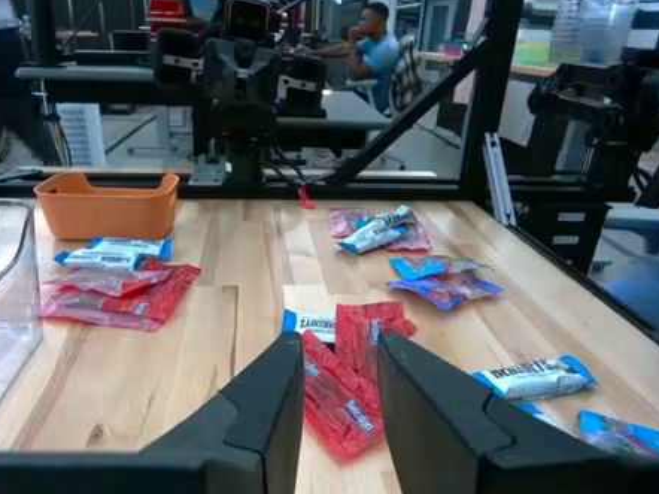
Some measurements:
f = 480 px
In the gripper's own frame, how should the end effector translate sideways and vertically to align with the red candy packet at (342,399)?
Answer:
0.019 metres right; 0.138 metres down
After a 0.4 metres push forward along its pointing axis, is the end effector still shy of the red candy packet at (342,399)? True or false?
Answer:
False
